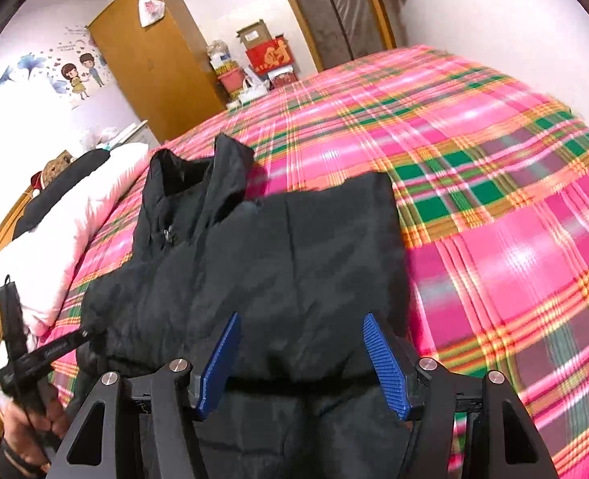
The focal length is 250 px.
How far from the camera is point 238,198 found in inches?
12.24

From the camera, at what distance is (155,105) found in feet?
5.975

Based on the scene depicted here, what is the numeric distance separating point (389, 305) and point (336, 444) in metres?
0.102

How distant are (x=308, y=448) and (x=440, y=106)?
1.747 ft

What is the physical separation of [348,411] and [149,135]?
1.917 metres

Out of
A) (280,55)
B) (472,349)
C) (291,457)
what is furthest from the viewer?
(280,55)

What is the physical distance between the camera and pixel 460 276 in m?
0.186

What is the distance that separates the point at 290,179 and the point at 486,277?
1.010 ft

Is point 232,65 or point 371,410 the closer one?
point 371,410

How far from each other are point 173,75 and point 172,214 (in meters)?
2.093

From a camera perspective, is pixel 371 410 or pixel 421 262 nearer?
pixel 371 410

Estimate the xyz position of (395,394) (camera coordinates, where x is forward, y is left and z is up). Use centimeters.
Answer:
(6.6, -3.4, -5.2)

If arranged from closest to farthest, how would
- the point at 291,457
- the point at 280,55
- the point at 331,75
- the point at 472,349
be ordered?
the point at 291,457 → the point at 472,349 → the point at 331,75 → the point at 280,55

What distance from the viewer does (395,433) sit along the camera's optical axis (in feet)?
0.357

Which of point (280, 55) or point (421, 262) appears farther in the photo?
point (280, 55)

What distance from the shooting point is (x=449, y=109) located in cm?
34.4

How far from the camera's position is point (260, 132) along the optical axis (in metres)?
0.607

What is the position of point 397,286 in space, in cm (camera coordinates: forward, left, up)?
(16.7, -7.5, -3.4)

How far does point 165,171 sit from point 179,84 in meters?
1.979

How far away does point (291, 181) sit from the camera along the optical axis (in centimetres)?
38.3

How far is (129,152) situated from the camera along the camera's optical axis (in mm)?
878

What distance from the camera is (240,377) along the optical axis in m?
0.170

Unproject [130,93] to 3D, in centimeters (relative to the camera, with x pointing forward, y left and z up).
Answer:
(166.5, 155.8, 141.0)
